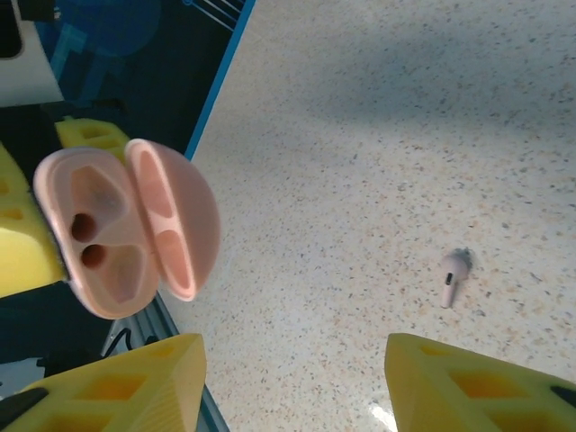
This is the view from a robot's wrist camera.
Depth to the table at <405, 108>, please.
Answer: 11in
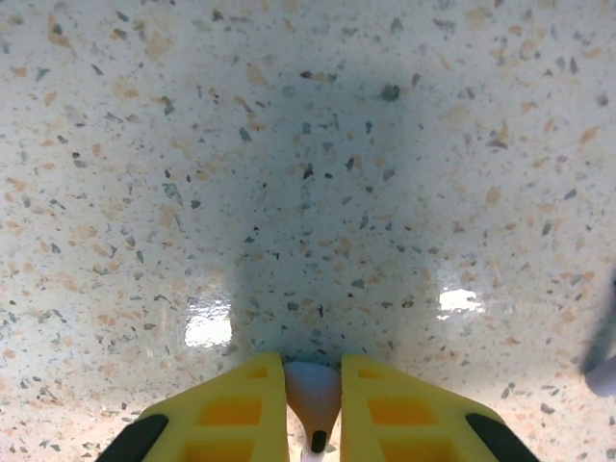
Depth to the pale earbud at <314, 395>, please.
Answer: 3in
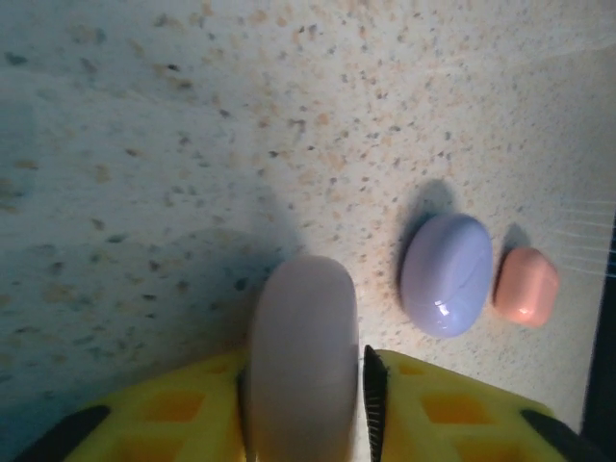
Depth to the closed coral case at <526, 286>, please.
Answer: 8in
